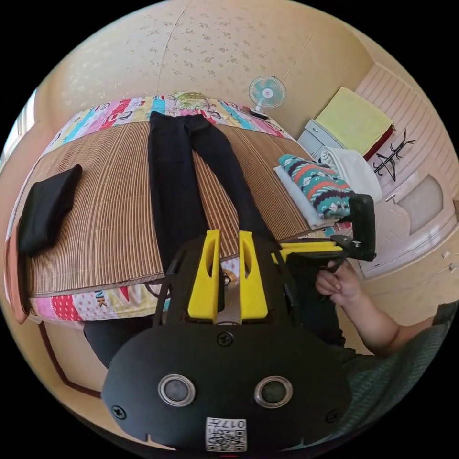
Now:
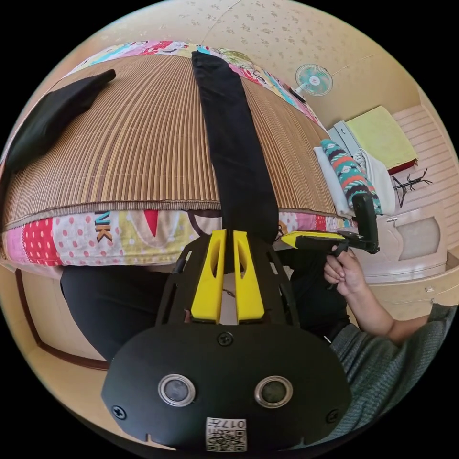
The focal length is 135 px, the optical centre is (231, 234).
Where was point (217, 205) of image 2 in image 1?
[162, 275]
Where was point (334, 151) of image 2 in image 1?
[292, 166]
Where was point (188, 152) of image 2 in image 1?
[138, 238]
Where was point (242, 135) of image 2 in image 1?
[180, 202]
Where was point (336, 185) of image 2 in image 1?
[303, 200]
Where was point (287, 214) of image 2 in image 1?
[231, 262]
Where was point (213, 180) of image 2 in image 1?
[158, 256]
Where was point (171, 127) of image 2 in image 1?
[125, 219]
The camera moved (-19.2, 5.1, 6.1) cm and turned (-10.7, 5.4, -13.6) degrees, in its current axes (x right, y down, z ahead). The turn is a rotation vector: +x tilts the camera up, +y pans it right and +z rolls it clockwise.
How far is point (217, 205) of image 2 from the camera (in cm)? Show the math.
Match in image 1: (162, 275)
Lens distortion: too large to triangulate
Estimated depth ≈ 23.8 cm
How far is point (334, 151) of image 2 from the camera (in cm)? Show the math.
Match in image 1: (292, 166)
Lens distortion: too large to triangulate
Estimated depth ≈ 48.2 cm
